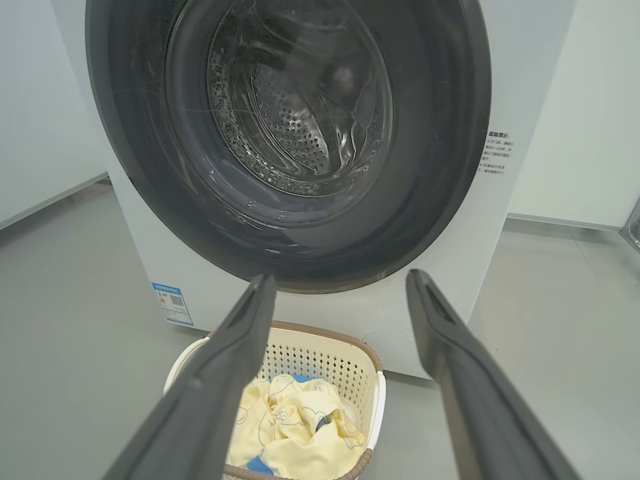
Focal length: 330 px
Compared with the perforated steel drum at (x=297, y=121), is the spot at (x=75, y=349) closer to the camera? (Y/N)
N
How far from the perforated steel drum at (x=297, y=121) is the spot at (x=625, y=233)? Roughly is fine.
about 1127 mm
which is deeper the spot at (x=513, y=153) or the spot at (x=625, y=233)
the spot at (x=625, y=233)
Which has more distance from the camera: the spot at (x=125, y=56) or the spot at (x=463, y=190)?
the spot at (x=125, y=56)
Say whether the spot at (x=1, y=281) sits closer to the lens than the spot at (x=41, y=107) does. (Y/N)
Y
